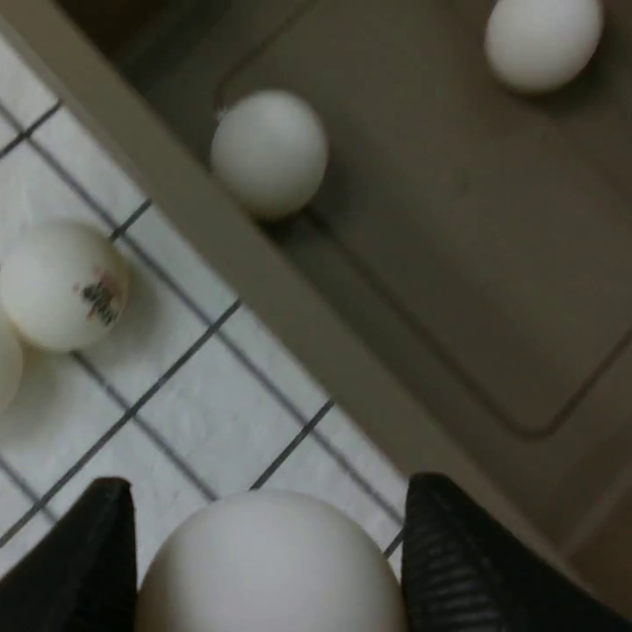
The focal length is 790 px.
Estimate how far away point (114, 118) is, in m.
0.193
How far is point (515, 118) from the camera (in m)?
0.310
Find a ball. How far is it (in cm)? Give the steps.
Pixel: (269, 152)
Edges: (231, 107), (312, 196)
Span in pixels = sqrt((312 - 231)^2 + (196 - 107)^2) = 120 px
Physical span: about 4.0 cm
Depth = focal length * physical span / span in pixels = 790 * 4.0 / 120 = 26.3 cm
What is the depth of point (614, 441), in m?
0.288
